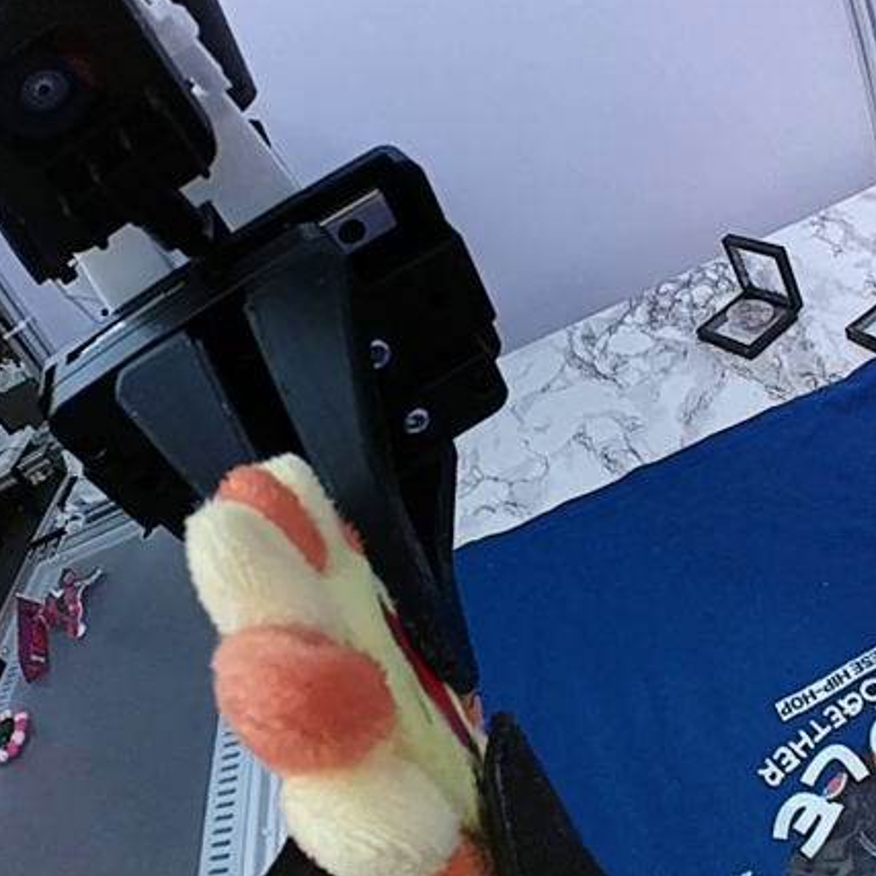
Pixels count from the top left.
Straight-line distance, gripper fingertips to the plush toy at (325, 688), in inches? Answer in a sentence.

From the end effector fingertips to the plush toy at (325, 688) it is 2.0 in.

